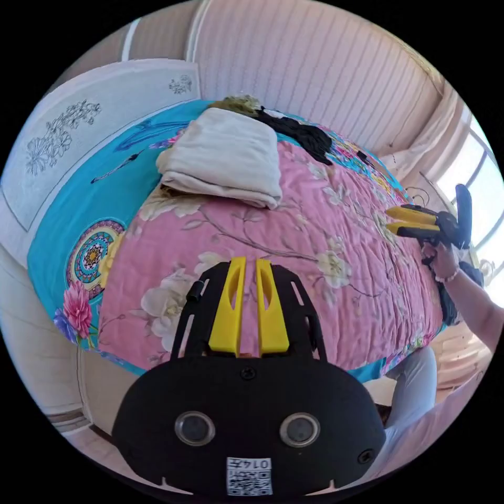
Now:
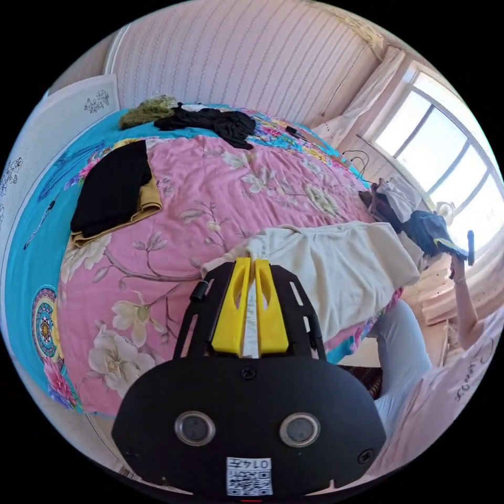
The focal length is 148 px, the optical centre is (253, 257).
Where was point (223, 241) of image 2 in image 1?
[309, 234]
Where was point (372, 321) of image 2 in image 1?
[403, 355]
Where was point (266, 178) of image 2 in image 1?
[342, 194]
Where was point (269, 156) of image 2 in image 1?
[345, 175]
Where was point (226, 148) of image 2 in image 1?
[309, 159]
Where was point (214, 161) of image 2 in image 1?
[301, 167]
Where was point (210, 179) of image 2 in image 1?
[298, 181]
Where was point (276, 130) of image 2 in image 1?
[349, 152]
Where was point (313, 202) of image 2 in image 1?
[378, 228]
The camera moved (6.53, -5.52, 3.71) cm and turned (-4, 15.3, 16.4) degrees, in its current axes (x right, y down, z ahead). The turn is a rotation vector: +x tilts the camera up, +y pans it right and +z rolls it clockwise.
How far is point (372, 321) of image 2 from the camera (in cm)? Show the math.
In image 1: (403, 355)
Lens distortion: too large to triangulate
Estimated depth ≈ 34.8 cm
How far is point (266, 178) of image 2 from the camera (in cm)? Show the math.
In image 1: (342, 194)
Lens distortion: too large to triangulate
Estimated depth ≈ 40.5 cm
